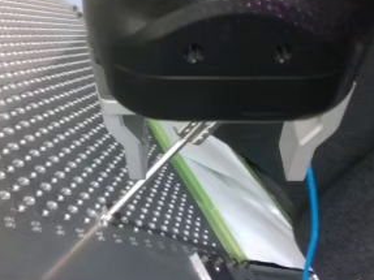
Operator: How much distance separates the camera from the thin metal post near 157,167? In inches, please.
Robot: Approx. 13 in.
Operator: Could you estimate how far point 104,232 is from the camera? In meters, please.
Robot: Approx. 0.33 m.
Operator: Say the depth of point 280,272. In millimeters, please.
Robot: Approx. 607 mm.
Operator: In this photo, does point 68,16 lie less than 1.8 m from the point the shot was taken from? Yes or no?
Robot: Yes.
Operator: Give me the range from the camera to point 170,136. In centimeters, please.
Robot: Approx. 69 cm.
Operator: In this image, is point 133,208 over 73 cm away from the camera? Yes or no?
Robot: No.
